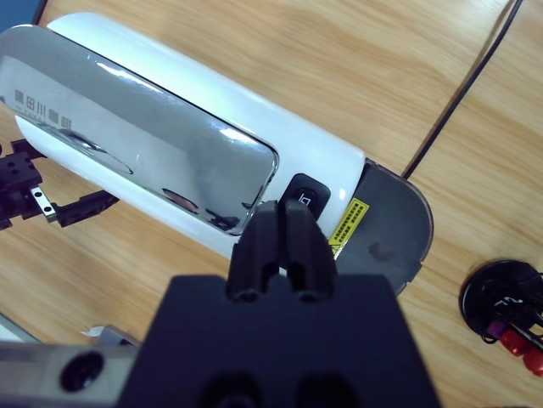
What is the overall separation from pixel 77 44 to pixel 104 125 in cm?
4.7

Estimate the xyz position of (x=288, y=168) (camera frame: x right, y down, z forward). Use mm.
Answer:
(5, -23, 122)

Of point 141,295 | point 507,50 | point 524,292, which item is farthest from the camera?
point 141,295

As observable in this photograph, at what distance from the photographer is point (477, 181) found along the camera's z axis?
1.036 ft

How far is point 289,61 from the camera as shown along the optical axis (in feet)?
1.047

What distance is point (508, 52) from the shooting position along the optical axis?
291 mm

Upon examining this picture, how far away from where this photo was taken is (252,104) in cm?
13.2

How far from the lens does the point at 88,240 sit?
383 mm

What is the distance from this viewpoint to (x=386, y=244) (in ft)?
0.567

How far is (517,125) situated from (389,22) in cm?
20.1

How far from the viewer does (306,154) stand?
12.5 centimetres

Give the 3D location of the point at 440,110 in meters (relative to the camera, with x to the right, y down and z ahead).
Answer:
(0.200, -0.131, 0.308)

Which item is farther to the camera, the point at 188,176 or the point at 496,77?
the point at 496,77

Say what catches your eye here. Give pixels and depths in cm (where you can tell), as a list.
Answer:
- small black button (307, 198)
- yellow warning label (349, 218)
- chrome lid (144, 144): 12.8 cm

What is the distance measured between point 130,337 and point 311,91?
1.478ft

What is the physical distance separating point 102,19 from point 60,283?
0.418 m

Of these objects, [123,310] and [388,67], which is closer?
[388,67]

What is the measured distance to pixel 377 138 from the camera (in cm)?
32.1
